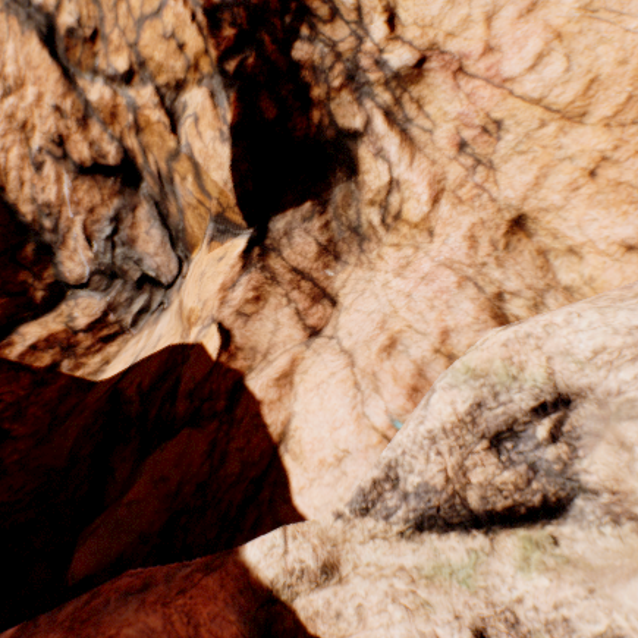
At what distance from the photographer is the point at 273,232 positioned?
10709 millimetres

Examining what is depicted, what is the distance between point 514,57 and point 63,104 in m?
11.9

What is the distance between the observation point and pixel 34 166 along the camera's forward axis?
46.3 feet

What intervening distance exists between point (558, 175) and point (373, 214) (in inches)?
151

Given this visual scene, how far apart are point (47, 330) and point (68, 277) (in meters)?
2.03

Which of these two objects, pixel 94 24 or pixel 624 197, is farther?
pixel 94 24

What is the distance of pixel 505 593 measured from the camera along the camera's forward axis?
4630 mm

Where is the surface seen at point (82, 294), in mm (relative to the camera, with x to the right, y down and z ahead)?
(-7275, -798, 14194)

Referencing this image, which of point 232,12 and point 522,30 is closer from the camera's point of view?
point 522,30

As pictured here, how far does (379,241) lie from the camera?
10.4 meters

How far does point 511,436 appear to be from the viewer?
16.0 feet

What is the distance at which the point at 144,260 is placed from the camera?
1371cm

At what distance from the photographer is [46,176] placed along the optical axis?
14065 millimetres

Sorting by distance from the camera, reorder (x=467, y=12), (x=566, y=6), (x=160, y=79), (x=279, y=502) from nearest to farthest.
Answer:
1. (x=279, y=502)
2. (x=566, y=6)
3. (x=467, y=12)
4. (x=160, y=79)

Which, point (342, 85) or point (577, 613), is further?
point (342, 85)

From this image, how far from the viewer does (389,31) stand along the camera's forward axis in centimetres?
1042

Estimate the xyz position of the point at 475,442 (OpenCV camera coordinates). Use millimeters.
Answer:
(1585, 1230, 4935)

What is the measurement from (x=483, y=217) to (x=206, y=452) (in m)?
6.34

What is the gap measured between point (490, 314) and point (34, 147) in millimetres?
14199

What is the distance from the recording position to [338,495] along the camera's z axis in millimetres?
6453

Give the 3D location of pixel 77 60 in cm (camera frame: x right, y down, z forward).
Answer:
(-666, -710, 1216)

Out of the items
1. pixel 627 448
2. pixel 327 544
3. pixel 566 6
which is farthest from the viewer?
pixel 566 6

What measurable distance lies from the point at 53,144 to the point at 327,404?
12110 millimetres
